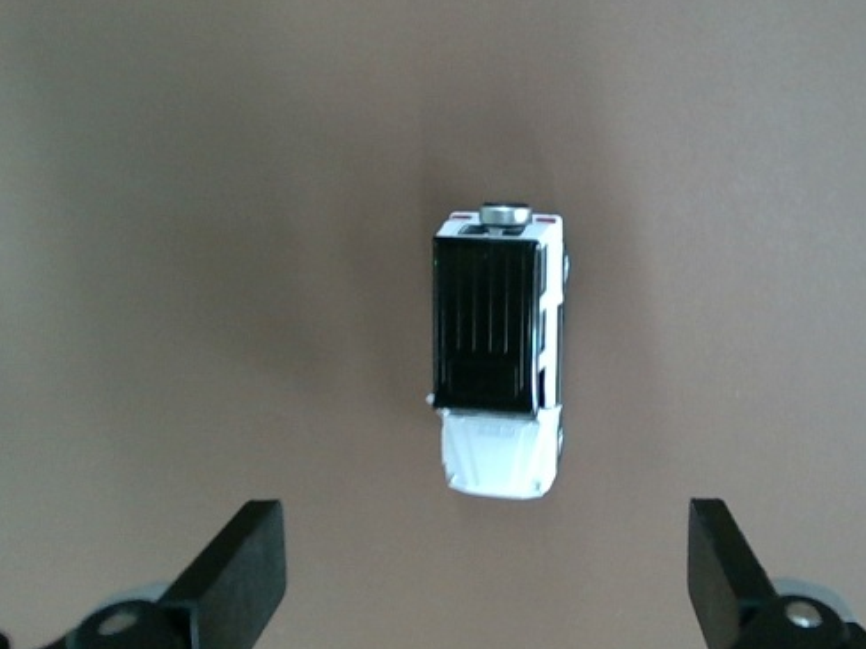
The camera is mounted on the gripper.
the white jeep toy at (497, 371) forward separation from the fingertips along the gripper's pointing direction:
10.6 centimetres
